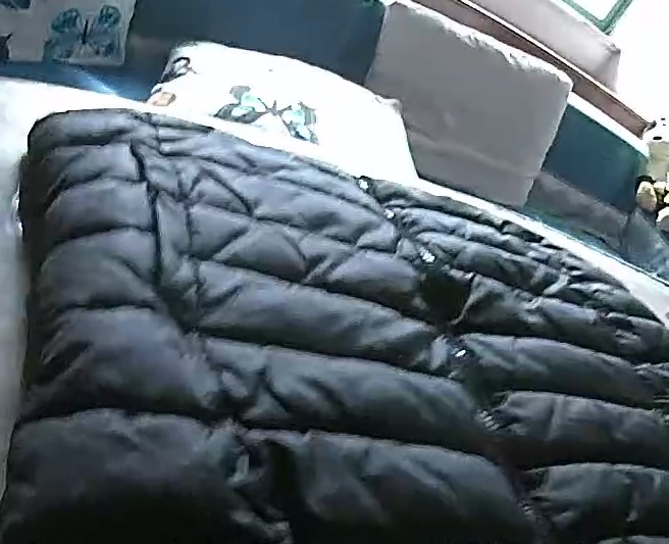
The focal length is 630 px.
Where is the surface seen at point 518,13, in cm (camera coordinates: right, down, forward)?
(76.1, -115.5, 250.8)

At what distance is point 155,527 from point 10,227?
0.700ft

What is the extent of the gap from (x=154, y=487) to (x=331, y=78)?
59.14 inches

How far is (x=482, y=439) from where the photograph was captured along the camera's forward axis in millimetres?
264

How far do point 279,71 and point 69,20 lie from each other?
0.484m

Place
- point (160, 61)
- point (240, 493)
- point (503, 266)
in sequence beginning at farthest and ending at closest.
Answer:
point (160, 61), point (503, 266), point (240, 493)

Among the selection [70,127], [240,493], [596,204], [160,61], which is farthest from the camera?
[596,204]

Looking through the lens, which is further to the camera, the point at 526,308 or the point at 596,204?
the point at 596,204

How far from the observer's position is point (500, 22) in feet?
7.024

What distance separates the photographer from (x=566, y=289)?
0.433 metres

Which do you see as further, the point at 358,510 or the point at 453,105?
the point at 453,105

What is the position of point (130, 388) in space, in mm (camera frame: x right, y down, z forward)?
(-60, 32, 179)

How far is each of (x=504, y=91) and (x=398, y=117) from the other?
16.42 inches

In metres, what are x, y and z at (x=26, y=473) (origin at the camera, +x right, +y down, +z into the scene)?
(-0.085, 0.050, 0.153)

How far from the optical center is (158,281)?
0.749 feet

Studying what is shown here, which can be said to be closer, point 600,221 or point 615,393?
point 615,393

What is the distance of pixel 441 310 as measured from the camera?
13.68 inches

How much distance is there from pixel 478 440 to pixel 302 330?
0.089 meters

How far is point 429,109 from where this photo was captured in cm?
174.8

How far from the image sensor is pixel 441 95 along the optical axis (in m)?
1.744

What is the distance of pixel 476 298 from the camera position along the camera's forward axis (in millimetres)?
364

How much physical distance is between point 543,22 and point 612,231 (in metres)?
0.990

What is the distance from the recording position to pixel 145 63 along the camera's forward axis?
1.432 m
